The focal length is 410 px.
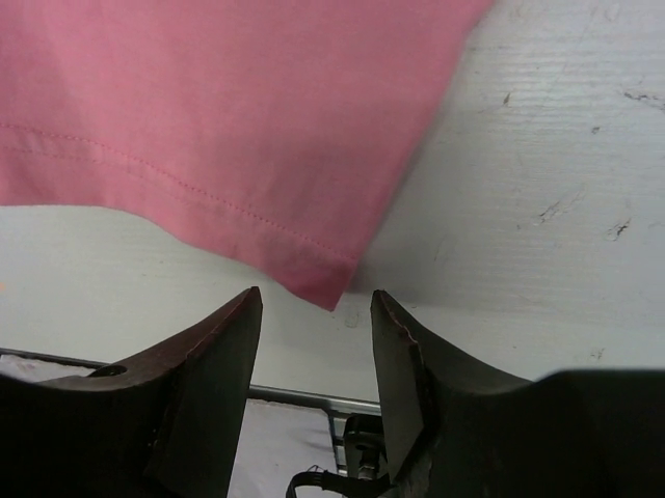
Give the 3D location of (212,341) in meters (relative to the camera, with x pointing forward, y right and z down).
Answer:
(0.095, -0.028, 0.020)

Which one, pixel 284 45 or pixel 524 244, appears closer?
pixel 284 45

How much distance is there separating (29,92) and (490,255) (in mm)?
161

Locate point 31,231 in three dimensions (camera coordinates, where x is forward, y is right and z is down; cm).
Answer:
(17.3, -12.9, -1.0)

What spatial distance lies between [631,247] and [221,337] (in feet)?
0.405

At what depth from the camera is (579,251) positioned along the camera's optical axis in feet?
0.419

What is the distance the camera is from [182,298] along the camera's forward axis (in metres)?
0.180

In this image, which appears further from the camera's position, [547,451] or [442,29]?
[442,29]

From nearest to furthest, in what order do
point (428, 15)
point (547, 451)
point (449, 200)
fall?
point (547, 451) → point (428, 15) → point (449, 200)

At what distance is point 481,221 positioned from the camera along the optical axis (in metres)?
0.128

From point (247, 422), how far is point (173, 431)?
0.176 m

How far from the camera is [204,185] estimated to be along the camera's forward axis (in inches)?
5.51

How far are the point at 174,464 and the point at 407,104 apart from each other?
0.328 feet

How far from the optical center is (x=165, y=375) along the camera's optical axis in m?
0.073

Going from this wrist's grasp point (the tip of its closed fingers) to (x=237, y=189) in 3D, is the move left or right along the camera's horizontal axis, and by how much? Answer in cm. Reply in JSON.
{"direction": "left", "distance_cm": 2.6}

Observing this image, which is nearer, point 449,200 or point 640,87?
point 640,87

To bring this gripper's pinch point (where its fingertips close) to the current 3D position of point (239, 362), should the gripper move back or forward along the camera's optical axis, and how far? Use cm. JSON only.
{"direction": "back", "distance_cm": 3.1}

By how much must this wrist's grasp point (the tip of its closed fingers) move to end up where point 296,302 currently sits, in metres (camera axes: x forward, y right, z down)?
(0.017, -0.008, 0.003)

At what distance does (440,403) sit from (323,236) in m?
0.088

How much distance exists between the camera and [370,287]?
6.09 inches

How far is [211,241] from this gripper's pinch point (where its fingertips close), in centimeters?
4.6

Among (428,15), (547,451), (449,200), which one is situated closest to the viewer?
(547,451)

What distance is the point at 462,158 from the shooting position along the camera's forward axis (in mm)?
117

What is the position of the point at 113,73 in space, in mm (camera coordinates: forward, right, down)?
(122, -66, -55)

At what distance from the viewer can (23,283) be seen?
0.645ft

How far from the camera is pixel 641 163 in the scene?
0.356 feet

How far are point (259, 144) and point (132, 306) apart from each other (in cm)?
11.2
